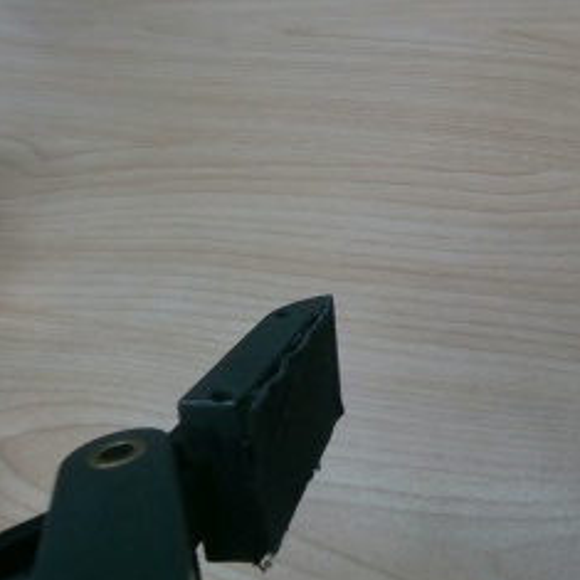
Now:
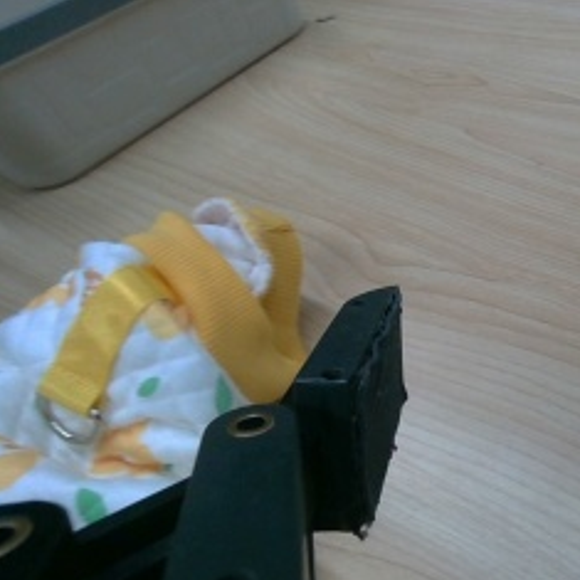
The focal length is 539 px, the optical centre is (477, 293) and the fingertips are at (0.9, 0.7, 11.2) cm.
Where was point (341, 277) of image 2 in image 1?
[2, 181]
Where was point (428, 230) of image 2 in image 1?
[100, 120]
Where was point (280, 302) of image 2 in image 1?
out of view
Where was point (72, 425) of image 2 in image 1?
out of view
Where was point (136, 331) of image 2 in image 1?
out of view
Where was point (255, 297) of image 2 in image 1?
out of view
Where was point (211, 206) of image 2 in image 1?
out of view
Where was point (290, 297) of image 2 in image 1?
out of view
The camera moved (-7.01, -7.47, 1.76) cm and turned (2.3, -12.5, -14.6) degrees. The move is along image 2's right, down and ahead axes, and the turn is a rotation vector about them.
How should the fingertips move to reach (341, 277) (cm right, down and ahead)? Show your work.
Same point in image 1: (2, 181)
Lens distortion: small
With the camera's turn undone = (2, 181) rotated by (-2.3, 12.5, 14.6) degrees = (215, 132)
Shift in y = 132 − 277 = -145 px
Pixels from centre = 132 − 293 = -161 px
Depth = (focal length × move down − pixels from centre × move ahead) / shift = (539 × (-7.47) − (-161) × 1.76) / (-145) = (-4026.33 − (-283.36)) / (-145) = -3742.97 / (-145) = 25.8 cm
Right of the camera = (x − centre x) × depth / focal length = (341 − 477) × 25.8 / 539 = -6.5 cm
Down from the camera = (y − centre y) × depth / focal length = (277 − 293) × 25.8 / 539 = -0.8 cm
Offset = (right, down, depth) − fingertips = (-6.5, -0.8, 25.8) − (0.9, 0.7, 11.2) = (-7.4, -1.5, 14.6) cm
Between the fingers? no
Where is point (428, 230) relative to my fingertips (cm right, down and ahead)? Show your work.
Same point in image 1: (100, 120)
Lens distortion: small
With the camera's turn undone = (100, 120) rotated by (-2.3, 12.5, 14.6) degrees = (301, 95)
Shift in y = 95 − 230 = -135 px
Pixels from centre = 95 − 293 = -198 px
Depth = (focal length × move down − pixels from centre × move ahead) / shift = (539 × (-7.47) − (-198) × 1.76) / (-135) = (-4026.33 − (-348.48)) / (-135) = -3677.85 / (-135) = 27.2 cm
Right of the camera = (x − centre x) × depth / focal length = (428 − 477) × 27.2 / 539 = -2.5 cm
Down from the camera = (y − centre y) × depth / focal length = (230 − 293) × 27.2 / 539 = -3.2 cm
Offset = (right, down, depth) − fingertips = (-2.5, -3.2, 27.2) − (0.9, 0.7, 11.2) = (-3.4, -3.9, 16.0) cm
Between the fingers? no
